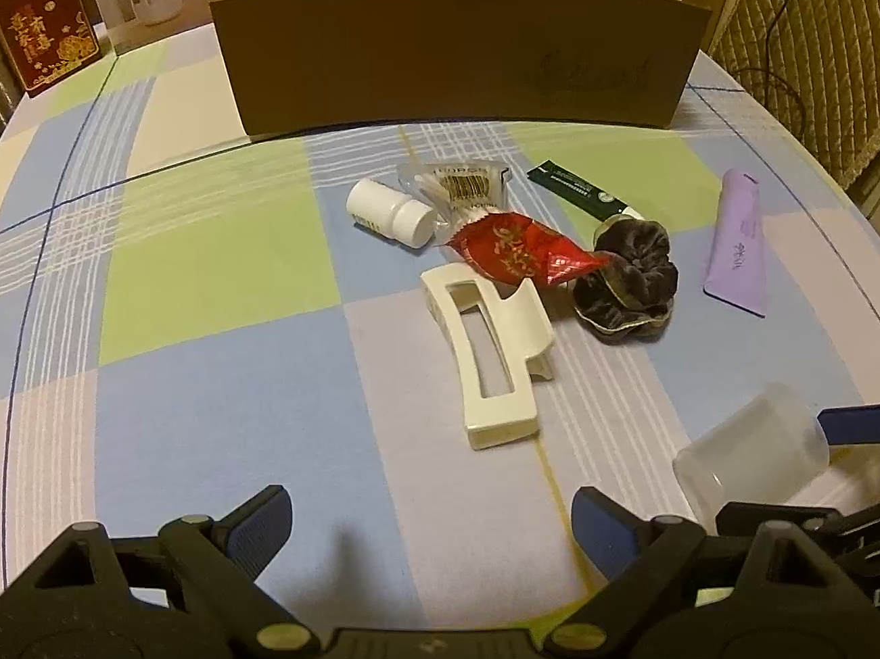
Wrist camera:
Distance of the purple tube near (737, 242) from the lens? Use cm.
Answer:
26.5 centimeters
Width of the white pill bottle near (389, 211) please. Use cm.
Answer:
2.6 centimeters
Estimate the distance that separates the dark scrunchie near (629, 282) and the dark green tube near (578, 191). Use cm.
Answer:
9.0 centimeters
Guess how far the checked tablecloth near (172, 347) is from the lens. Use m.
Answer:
0.245 meters
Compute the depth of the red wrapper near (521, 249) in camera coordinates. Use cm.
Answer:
21.3 centimeters
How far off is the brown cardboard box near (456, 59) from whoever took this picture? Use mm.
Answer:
290 millimeters
